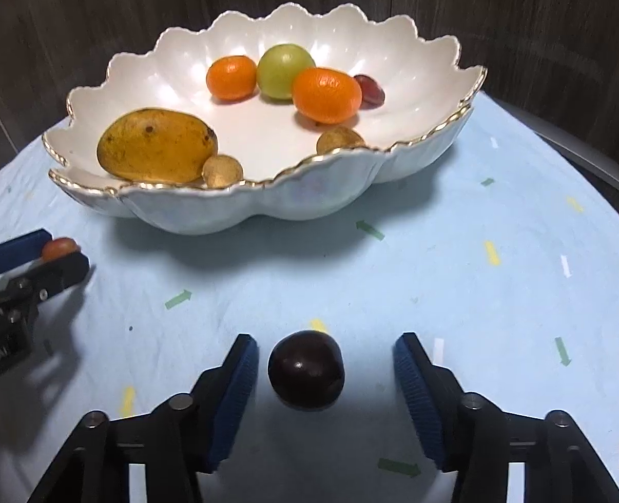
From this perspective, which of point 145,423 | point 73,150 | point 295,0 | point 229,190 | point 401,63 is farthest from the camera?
point 295,0

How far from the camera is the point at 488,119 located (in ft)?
0.711

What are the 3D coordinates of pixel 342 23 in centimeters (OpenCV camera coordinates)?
(2.8, -21.7, 24.3)

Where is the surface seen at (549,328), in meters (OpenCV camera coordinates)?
(0.116, 0.037, 0.117)

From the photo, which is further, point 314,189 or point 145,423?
point 314,189

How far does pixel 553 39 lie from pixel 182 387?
0.479m

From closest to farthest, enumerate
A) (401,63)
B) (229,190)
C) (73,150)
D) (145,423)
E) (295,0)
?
(145,423)
(229,190)
(73,150)
(401,63)
(295,0)

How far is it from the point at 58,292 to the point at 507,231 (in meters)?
0.245

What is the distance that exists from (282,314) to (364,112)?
0.164m

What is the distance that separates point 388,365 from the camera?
11.9cm

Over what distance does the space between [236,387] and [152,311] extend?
0.073m

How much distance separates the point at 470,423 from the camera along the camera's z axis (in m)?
0.065

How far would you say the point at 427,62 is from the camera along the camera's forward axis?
19.3 centimetres

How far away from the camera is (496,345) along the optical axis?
0.118 metres

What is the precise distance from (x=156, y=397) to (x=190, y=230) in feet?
0.244

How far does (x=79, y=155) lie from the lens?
0.148 meters

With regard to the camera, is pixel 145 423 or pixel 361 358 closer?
pixel 145 423

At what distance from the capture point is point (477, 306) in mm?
130

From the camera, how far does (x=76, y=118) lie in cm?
16.2

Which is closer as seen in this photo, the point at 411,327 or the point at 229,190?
the point at 229,190

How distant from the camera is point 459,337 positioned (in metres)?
0.123

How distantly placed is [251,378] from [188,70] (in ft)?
0.900

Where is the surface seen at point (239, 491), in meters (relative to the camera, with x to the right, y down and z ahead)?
(-0.028, 0.090, 0.092)
